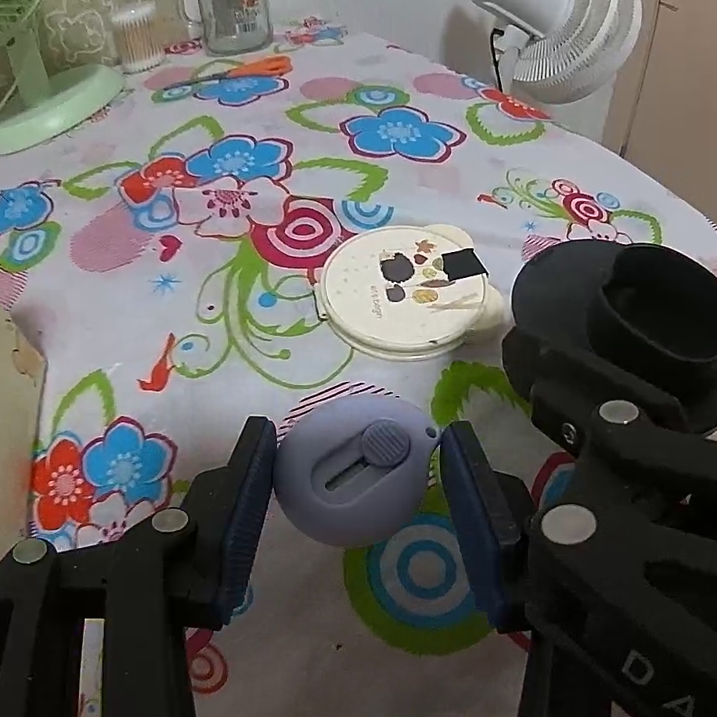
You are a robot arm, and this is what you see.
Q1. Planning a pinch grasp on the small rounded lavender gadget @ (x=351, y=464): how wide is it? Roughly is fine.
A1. 4 cm

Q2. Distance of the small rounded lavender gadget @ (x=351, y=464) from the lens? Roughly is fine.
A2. 11 cm

